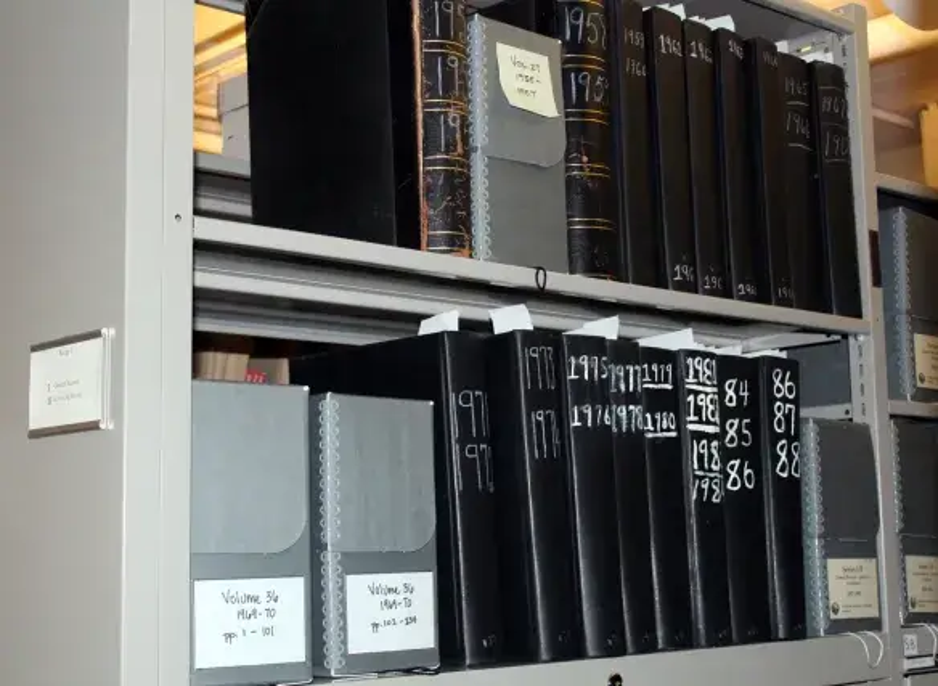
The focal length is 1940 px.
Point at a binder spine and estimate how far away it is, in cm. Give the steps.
Location: (593, 494)
Endpoints: (580, 336), (603, 654)
Apparent size = sqrt((603 - 580)**2 + (654 - 336)**2) = 319 px
Physical size ~ 33.1 cm
Depth = focal length * physical size / apparent size = 1940 * 33.1 / 319 = 201.3 cm
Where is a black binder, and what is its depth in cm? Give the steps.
Location: (455, 469)
Endpoints: (403, 341), (497, 659)
Apparent size = sqrt((497 - 403)**2 + (659 - 341)**2) = 332 px
Physical size ~ 33.2 cm
Depth = focal length * physical size / apparent size = 1940 * 33.2 / 332 = 194.0 cm
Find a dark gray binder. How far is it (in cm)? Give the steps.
Location: (375, 535)
Endpoints: (371, 400), (375, 670)
Apparent size = sqrt((375 - 371)**2 + (670 - 400)**2) = 270 px
Physical size ~ 25.5 cm
Depth = focal length * physical size / apparent size = 1940 * 25.5 / 270 = 183.2 cm
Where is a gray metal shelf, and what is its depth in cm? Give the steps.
Location: (460, 285)
Endpoints: (199, 256), (869, 328)
Apparent size = sqrt((869 - 199)**2 + (328 - 256)**2) = 674 px
Physical size ~ 70.6 cm
Depth = focal length * physical size / apparent size = 1940 * 70.6 / 674 = 203.2 cm
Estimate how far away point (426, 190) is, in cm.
197.3
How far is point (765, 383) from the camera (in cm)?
228.4
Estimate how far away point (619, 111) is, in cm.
219.6
